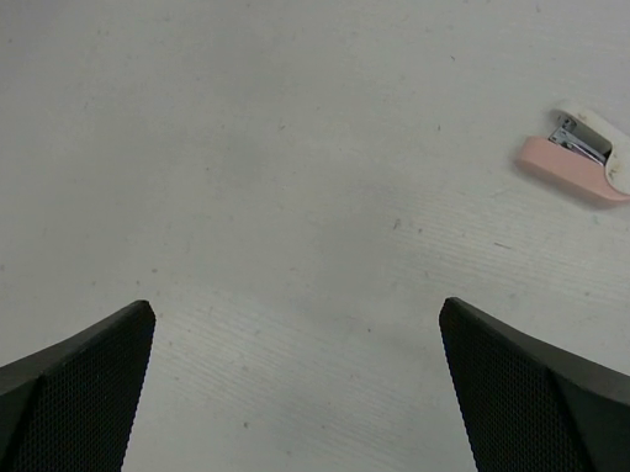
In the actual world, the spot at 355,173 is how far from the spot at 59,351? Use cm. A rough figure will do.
The distance is about 24 cm.
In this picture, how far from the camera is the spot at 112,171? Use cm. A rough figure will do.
Its depth is about 36 cm.
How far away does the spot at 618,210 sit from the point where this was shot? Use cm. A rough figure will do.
The depth is 28 cm.
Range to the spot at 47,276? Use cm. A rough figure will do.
The spot at 47,276 sits about 36 cm away.
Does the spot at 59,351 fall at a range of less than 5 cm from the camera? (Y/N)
N
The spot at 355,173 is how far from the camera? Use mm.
Its depth is about 315 mm.
